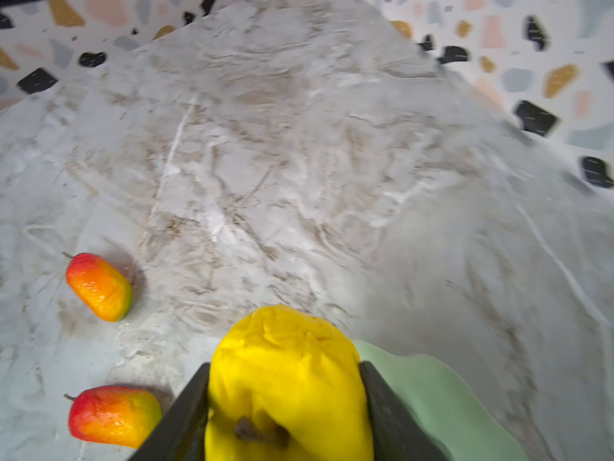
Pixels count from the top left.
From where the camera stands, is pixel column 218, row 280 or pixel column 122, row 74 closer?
pixel column 218, row 280
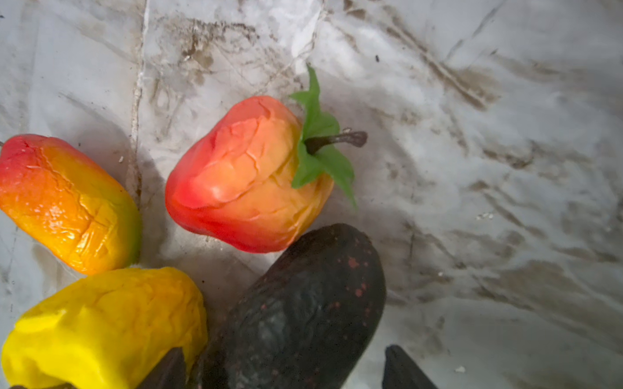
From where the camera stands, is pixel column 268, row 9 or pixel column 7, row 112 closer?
pixel column 268, row 9
